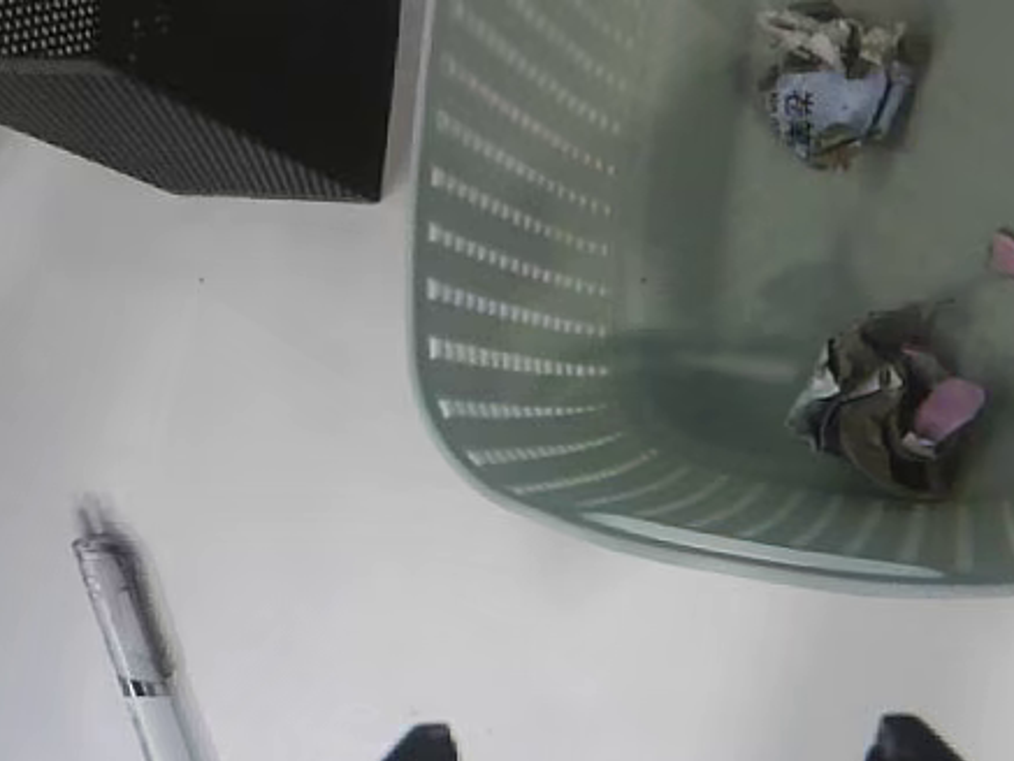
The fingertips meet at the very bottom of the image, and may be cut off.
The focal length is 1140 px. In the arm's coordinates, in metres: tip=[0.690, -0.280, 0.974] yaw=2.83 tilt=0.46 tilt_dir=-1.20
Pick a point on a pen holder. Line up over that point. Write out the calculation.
Pen holder: at (172, 80)
Spot straight below the gripper: (845, 561)
Error right in the image ≈ -0.134 m
Error up in the image ≈ 0.108 m
Image right, in the arm's axes = (cos(yaw), sin(yaw)) = (cos(2.83), sin(2.83)) = (-0.952, 0.307)
Image up, in the arm's axes = (-sin(yaw), cos(yaw)) = (-0.307, -0.952)
Move = error right · image right + error up · image up = -0.134 · (-0.952, 0.307) + 0.108 · (-0.307, -0.952) = (0.094, -0.144) m
Goal = tip + move = (0.690, -0.280) + (0.094, -0.144) = (0.784, -0.424) m
Distance to move = √(0.094² + (-0.144)²) = 0.172 m
Lined up already (within 0.02 m)? 0.172 ≥ 0.02, so no
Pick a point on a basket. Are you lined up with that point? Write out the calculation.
Basket: at (845, 546)
Spot straight below the gripper: (845, 561)
Error right in the image ≈ 0.007 m
Error up in the image ≈ 0.011 m
Image right, in the arm's axes = (cos(yaw), sin(yaw)) = (cos(2.83), sin(2.83)) = (-0.952, 0.307)
Image up, in the arm's axes = (-sin(yaw), cos(yaw)) = (-0.307, -0.952)
Move = error right · image right + error up · image up = 0.007 · (-0.952, 0.307) + 0.011 · (-0.307, -0.952) = (-0.010, -0.008) m
Goal = tip + move = (0.690, -0.280) + (-0.010, -0.008) = (0.680, -0.288) m
Distance to move = √((-0.010)² + (-0.008)²) = 0.013 m
Lined up (within 0.02 m)? 0.013 < 0.02, so yes
